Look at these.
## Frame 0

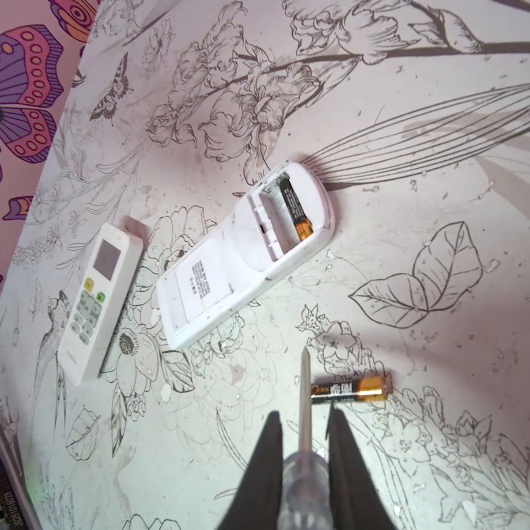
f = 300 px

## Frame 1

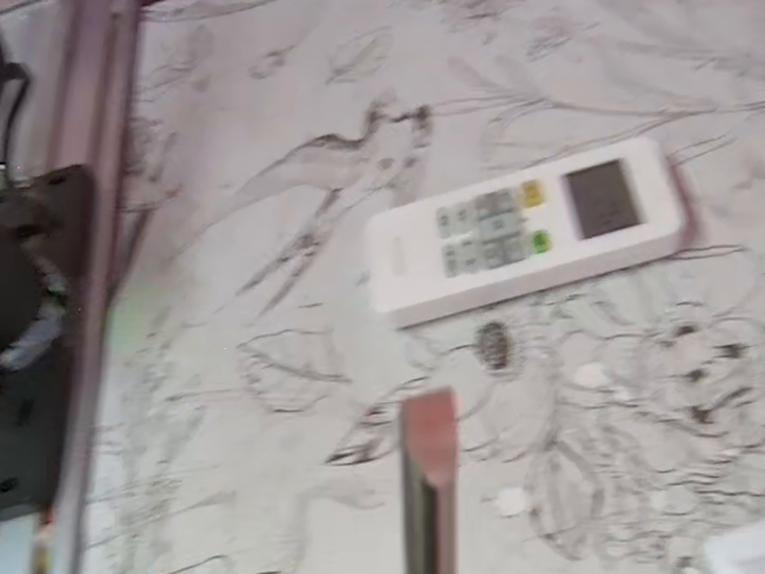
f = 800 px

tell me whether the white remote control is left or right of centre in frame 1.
right

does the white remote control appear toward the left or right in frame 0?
left

